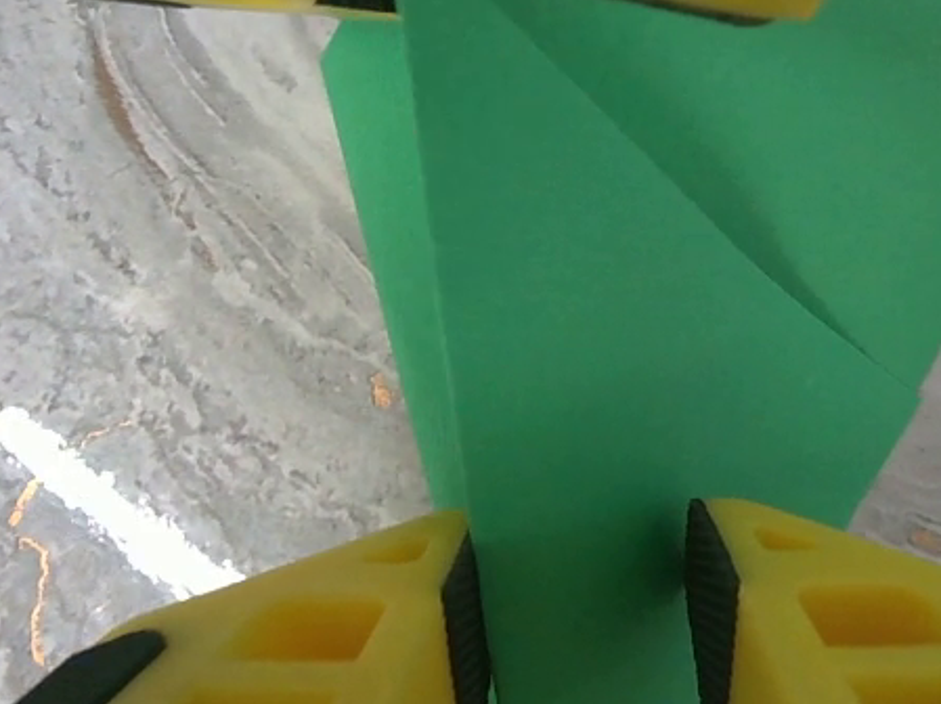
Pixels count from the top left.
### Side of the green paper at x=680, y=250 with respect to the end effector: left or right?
Right.

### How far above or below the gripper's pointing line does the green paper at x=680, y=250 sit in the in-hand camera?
2.7 centimeters up.

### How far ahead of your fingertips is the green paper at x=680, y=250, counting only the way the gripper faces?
2.0 centimeters.

